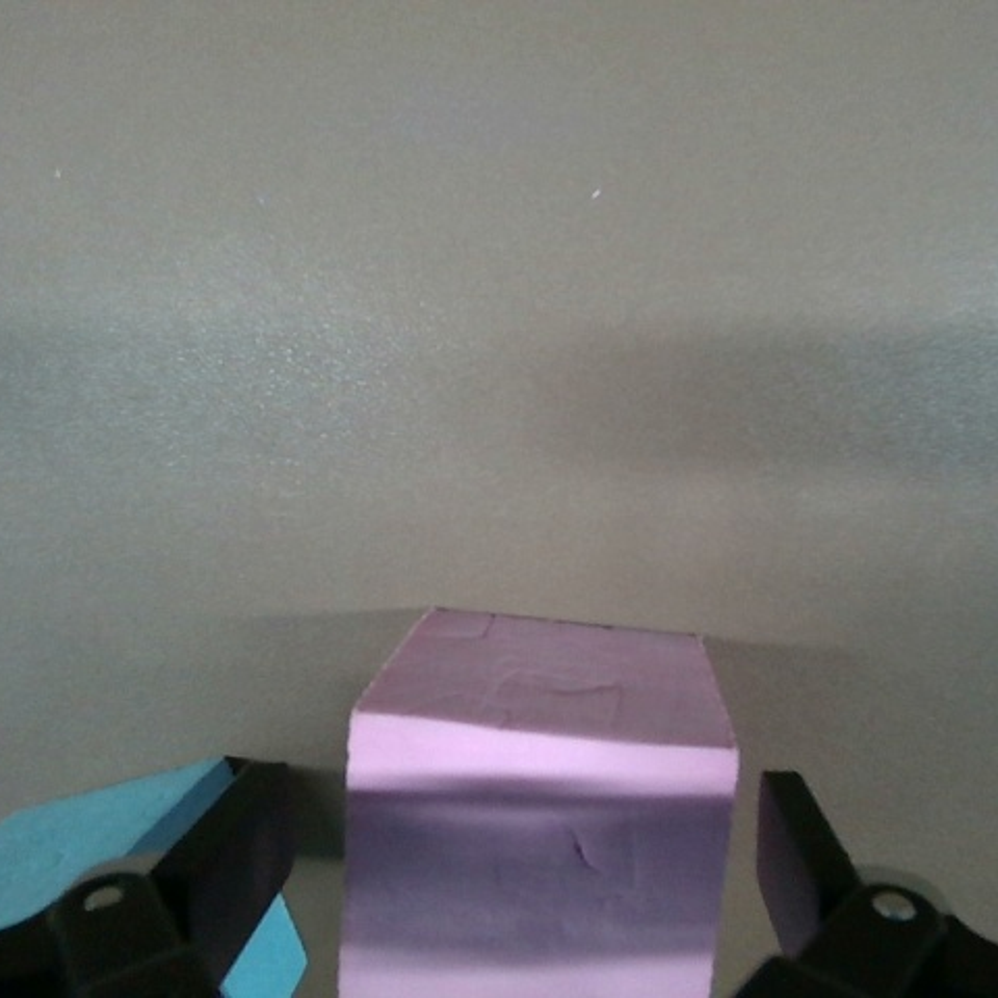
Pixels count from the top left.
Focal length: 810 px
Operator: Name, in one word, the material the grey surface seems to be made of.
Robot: Metal
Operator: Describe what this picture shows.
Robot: A pinkish-purple block sits between two black gripper fingers on a plain grey surface, with a light blue object partly hidden behind the left finger.
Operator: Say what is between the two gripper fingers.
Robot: A pinkish-purple block is between the two gripper fingers.
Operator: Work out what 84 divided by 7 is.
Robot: 84 divided by 7 is 12.
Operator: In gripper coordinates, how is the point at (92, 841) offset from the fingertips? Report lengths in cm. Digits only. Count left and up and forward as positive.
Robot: (9.1, -0.8, 0.2)
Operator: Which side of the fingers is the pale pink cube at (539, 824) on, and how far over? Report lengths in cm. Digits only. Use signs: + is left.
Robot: -0.4
